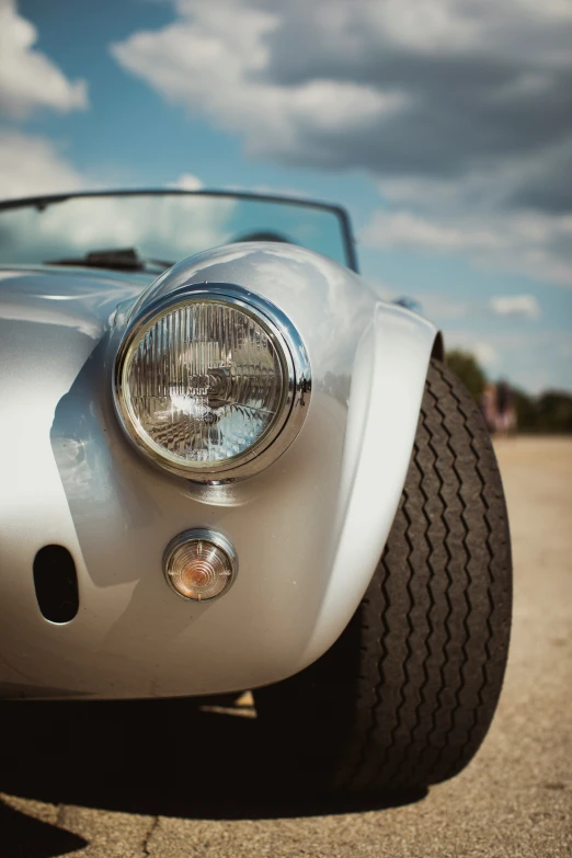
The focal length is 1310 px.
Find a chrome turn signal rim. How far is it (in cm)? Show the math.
Position in the image: (199, 564)
Endpoints: (163, 558), (237, 571)
Size in pixels = sqrt((237 - 163)^2 + (571 - 558)^2) = 75 px
Real size: about 7.4 cm
Distance from the camera = focal length * real size / size in pixels = 1310 * 7.4 / 75 = 129.3 cm
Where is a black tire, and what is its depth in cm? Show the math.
Position in the image: (413, 625)
Endpoints: (357, 789), (482, 421)
Size in pixels = sqrt((482 - 357)^2 + (789 - 421)^2) = 389 px
Real size: about 44.0 cm
Distance from the camera = focal length * real size / size in pixels = 1310 * 44.0 / 389 = 148.2 cm
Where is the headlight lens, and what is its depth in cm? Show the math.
Position in the image: (203, 384)
Endpoints: (157, 460), (251, 307)
Size in pixels = sqrt((251 - 157)^2 + (460 - 307)^2) = 180 px
Real size: about 17.7 cm
Distance from the camera = focal length * real size / size in pixels = 1310 * 17.7 / 180 = 128.8 cm
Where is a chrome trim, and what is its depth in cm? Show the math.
Position in the image: (290, 386)
Endpoints: (205, 285), (247, 476)
Size in pixels = sqrt((247 - 205)^2 + (476 - 285)^2) = 196 px
Real size: about 19.2 cm
Distance from the camera = focal length * real size / size in pixels = 1310 * 19.2 / 196 = 128.3 cm
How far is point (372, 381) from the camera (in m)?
1.392
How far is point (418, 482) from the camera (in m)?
1.497
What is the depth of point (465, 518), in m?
1.488
